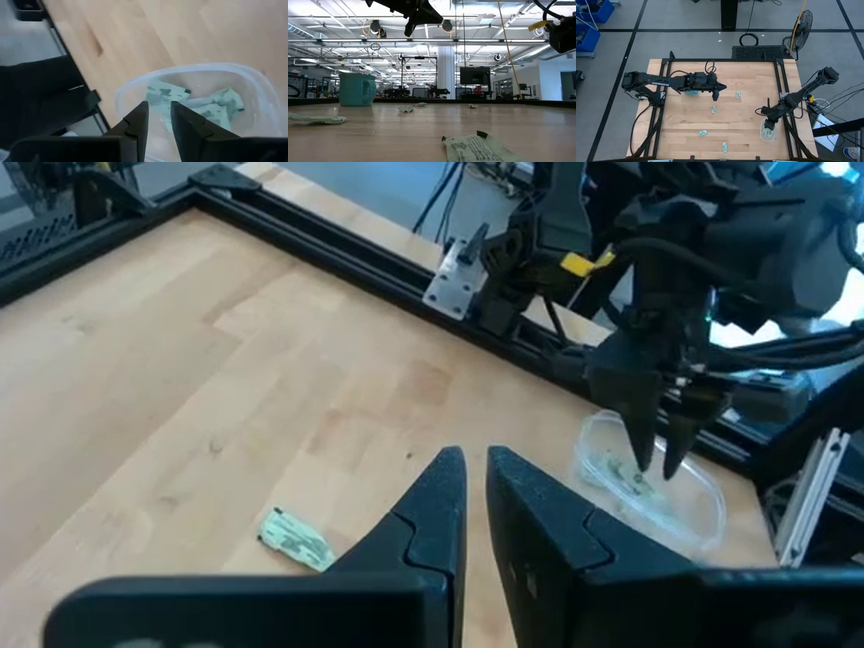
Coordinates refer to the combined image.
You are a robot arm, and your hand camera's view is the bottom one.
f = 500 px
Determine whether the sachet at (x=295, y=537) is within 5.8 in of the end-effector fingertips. No
